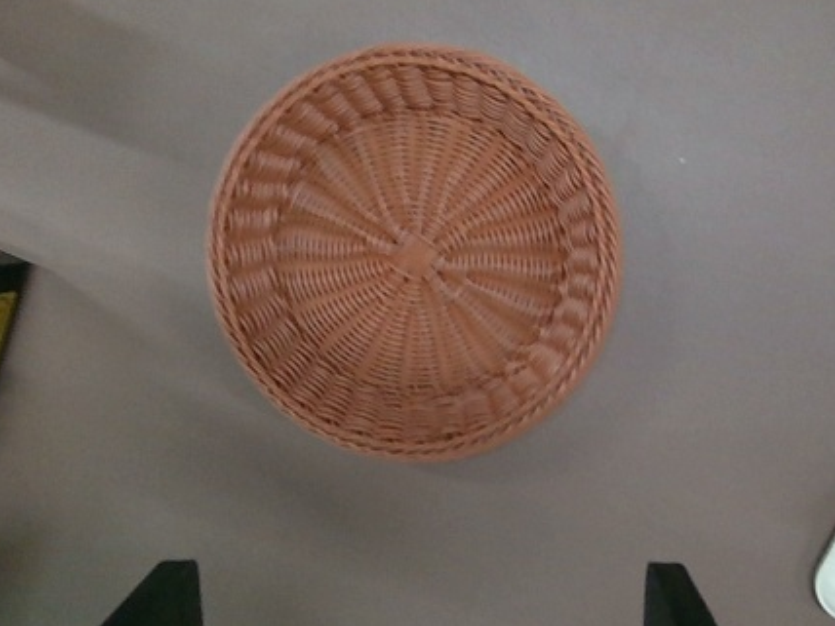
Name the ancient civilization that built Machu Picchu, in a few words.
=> The Inca civilization
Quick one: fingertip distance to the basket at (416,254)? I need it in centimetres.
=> 42.8 cm
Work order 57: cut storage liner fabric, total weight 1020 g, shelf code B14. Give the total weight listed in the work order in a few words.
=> 1020 g
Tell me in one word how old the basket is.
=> Unknown
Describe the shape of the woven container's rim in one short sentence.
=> The rim of the woven container is round.
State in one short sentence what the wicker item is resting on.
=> The wicker item is resting on a plain grey surface.
